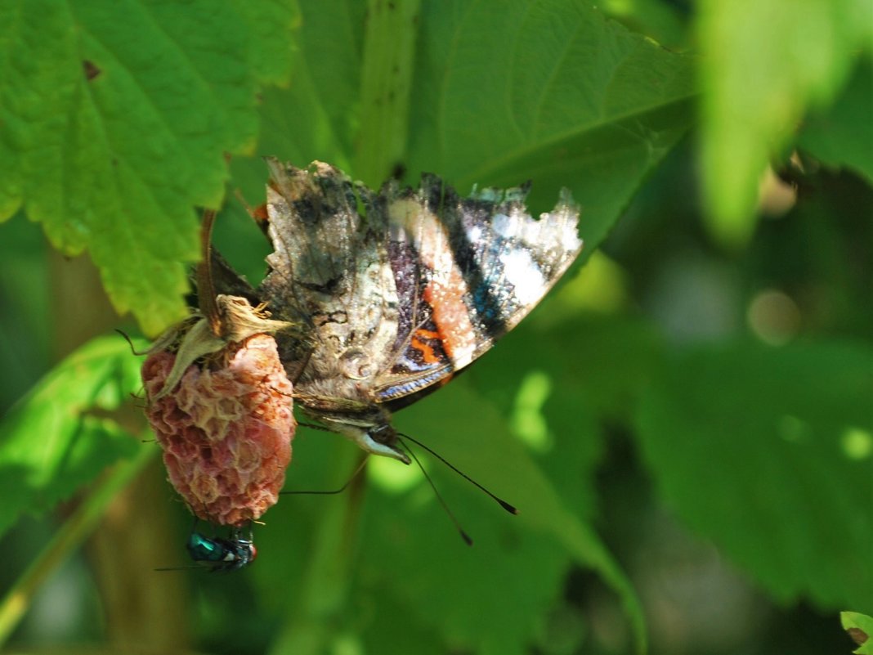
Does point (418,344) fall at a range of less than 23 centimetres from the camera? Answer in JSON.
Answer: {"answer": true}
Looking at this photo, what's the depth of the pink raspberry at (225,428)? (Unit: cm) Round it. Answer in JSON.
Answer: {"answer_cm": 15}
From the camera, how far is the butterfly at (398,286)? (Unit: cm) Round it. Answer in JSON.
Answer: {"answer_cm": 17}
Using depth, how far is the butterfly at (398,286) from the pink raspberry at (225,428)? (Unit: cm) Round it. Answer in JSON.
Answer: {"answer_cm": 3}
